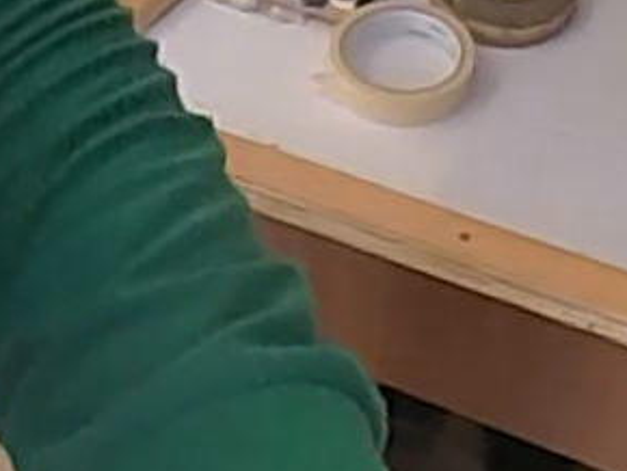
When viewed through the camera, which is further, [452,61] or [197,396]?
[452,61]

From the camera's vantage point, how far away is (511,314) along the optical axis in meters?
0.804

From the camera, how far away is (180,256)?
302 millimetres

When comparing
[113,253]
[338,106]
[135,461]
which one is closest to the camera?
[135,461]

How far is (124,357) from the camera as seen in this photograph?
28.5 centimetres

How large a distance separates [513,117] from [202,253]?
1.970 feet

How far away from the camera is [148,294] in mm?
292

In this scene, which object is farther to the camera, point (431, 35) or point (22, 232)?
point (431, 35)

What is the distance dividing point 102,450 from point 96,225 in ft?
0.181

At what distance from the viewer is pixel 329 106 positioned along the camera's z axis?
0.875m

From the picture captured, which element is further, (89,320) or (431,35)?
(431,35)

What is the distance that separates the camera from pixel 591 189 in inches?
33.35

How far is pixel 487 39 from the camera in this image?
898 mm

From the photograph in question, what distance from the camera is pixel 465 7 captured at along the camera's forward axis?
903 millimetres

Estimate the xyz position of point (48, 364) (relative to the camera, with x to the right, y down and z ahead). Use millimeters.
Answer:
(-58, 28, 295)

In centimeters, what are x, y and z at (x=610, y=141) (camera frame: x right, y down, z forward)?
(19.5, -6.2, 88.4)

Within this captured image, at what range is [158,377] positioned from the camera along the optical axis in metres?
0.276

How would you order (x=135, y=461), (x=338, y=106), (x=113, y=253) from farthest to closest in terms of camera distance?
(x=338, y=106), (x=113, y=253), (x=135, y=461)

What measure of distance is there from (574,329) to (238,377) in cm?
54.0

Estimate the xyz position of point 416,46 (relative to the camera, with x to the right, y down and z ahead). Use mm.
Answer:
(69, -127, 909)

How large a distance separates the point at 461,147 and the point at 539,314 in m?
0.130

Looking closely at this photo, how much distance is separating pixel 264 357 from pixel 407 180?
23.39 inches

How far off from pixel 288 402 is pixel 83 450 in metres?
0.043
